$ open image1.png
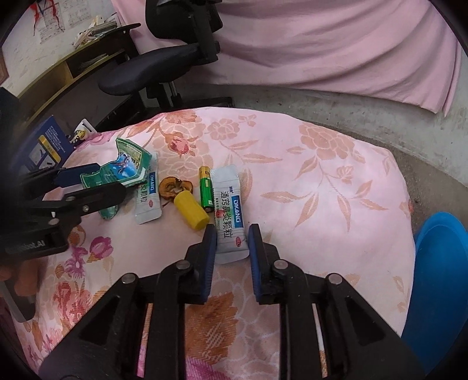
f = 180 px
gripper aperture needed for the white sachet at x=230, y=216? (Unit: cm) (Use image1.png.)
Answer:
2.1 centimetres
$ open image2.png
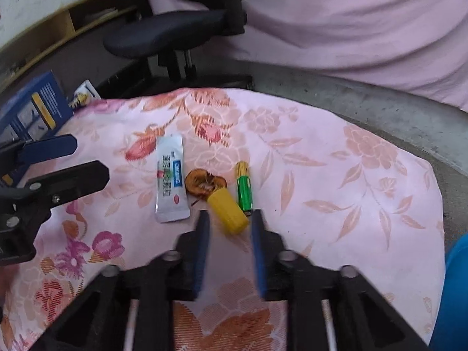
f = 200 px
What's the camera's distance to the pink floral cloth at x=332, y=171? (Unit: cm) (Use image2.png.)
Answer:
15.0 centimetres
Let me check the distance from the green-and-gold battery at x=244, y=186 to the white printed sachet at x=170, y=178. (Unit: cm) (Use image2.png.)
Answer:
5.6 centimetres
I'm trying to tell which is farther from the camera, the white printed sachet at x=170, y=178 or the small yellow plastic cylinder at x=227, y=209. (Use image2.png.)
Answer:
the white printed sachet
